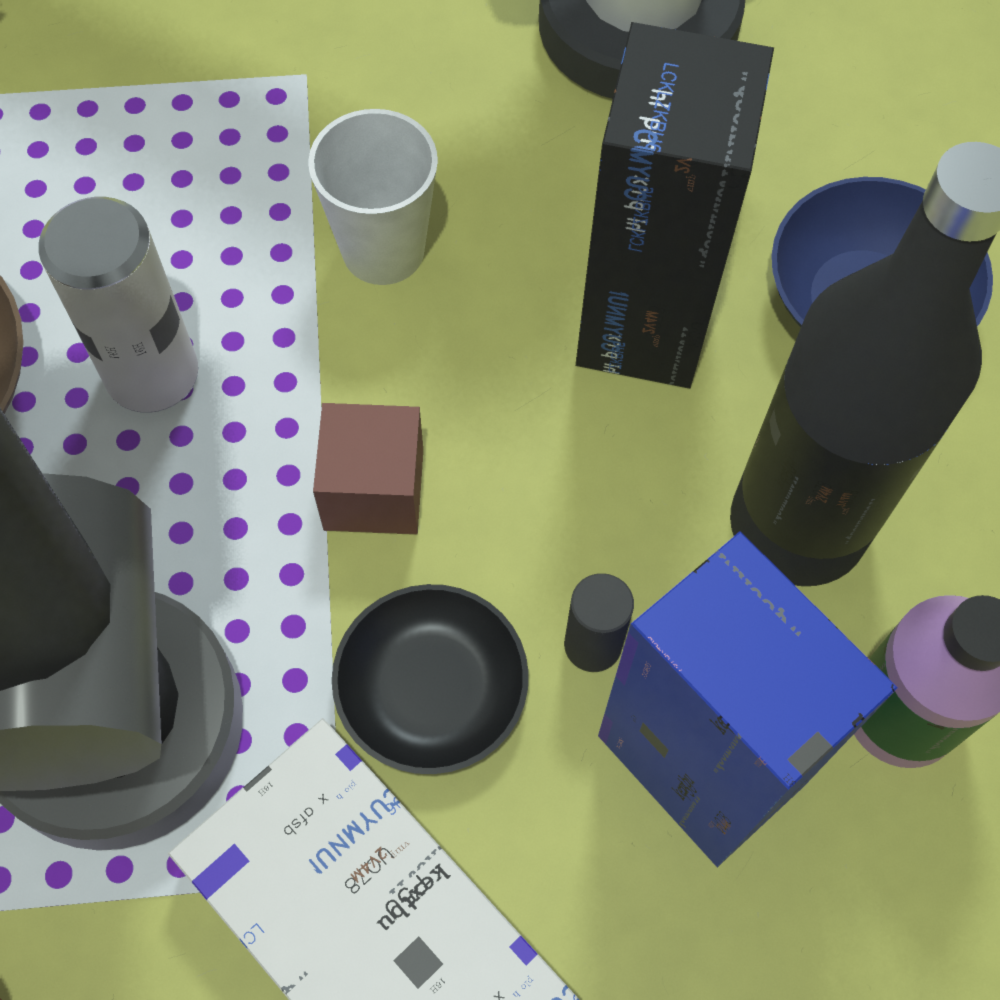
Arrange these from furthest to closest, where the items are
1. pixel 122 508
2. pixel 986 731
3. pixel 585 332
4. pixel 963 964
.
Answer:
pixel 585 332 > pixel 986 731 > pixel 963 964 > pixel 122 508

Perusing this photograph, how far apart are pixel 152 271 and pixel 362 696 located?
236 mm

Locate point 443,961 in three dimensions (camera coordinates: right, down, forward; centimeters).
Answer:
(-2.5, 20.8, 62.4)

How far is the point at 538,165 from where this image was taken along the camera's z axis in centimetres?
85.0

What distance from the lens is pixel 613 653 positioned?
69.6 centimetres

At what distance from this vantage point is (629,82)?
62.6 cm

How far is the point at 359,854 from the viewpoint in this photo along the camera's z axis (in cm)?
64.3

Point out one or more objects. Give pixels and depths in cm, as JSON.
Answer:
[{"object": "bottle", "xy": [873, 383], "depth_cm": 55.9}, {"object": "cube", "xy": [369, 468], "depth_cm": 70.8}]

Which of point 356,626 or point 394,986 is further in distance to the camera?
point 356,626

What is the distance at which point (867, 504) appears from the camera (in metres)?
0.642

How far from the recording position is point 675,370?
2.533 ft

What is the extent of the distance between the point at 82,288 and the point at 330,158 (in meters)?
0.176

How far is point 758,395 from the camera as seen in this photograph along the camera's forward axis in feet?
2.579

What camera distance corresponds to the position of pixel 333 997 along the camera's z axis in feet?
2.025

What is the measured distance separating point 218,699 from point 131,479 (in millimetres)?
153

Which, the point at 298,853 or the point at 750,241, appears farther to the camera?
the point at 750,241

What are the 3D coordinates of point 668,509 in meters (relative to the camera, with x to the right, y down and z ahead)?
(0.092, 0.005, 0.757)

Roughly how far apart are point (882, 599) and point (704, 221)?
0.756 ft
